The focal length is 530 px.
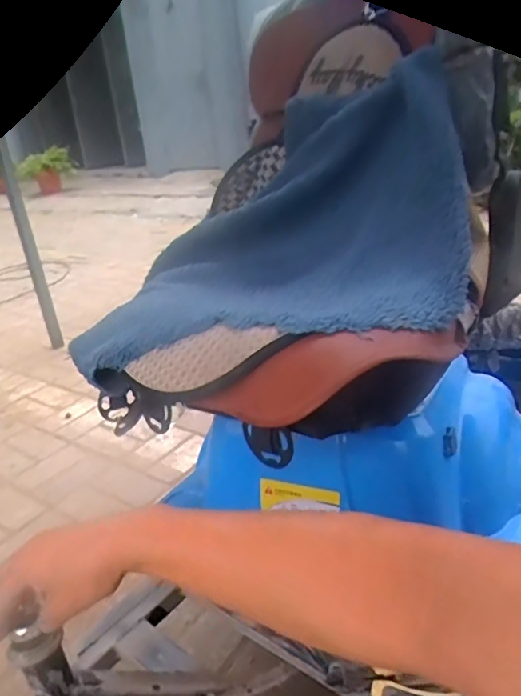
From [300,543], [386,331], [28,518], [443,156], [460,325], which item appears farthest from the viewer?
[28,518]

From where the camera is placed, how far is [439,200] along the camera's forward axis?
55.2 cm

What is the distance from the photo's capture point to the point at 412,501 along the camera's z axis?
631 millimetres

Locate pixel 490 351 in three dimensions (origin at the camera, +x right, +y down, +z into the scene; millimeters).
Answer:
(411, 6, 942)

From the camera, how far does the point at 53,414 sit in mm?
1659

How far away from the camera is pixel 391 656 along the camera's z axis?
31.5 centimetres

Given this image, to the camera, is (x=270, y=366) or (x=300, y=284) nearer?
(x=270, y=366)

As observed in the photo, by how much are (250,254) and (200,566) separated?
0.44 metres

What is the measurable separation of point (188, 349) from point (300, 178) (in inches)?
11.92

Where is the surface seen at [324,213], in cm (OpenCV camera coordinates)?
(8.3, -17.4, 68.1)

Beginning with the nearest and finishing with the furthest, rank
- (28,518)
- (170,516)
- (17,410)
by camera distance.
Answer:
(170,516), (28,518), (17,410)

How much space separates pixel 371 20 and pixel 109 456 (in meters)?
1.14

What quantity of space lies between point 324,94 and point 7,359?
178.4 centimetres

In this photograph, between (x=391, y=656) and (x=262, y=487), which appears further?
(x=262, y=487)

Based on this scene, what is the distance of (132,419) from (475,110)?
53.2 cm

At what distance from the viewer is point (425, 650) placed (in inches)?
11.73

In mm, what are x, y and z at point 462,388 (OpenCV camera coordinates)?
(290, 58, 757)

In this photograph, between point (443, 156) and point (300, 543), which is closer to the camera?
point (300, 543)

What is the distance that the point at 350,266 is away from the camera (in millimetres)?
623

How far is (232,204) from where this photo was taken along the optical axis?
84.3 centimetres

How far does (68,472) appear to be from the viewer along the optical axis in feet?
4.29

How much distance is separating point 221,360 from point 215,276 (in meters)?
0.26

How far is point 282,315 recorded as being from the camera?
491 millimetres
